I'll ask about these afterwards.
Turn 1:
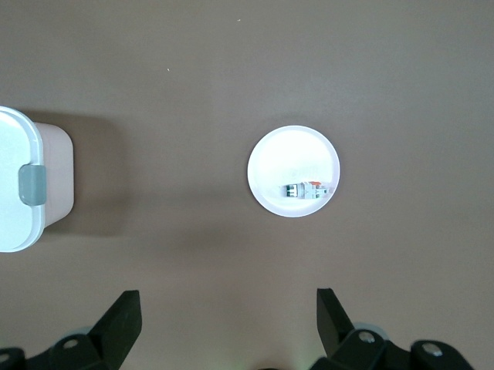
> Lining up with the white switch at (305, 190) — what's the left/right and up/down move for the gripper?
Right 12.5 centimetres / up 0.2 centimetres
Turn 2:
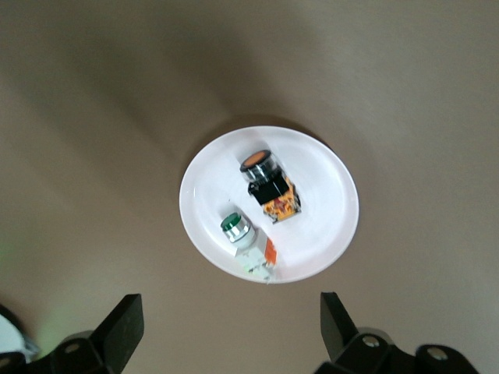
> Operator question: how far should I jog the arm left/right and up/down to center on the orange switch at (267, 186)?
Right 2.7 centimetres / up 4.7 centimetres
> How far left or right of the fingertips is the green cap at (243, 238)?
Right 0.4 centimetres
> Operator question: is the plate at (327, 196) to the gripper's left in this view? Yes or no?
No
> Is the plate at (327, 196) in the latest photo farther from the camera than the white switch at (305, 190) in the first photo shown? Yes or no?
No
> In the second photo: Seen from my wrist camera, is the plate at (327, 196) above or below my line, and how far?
Up 3.5 centimetres
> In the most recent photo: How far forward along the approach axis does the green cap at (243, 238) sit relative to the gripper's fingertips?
15.1 centimetres
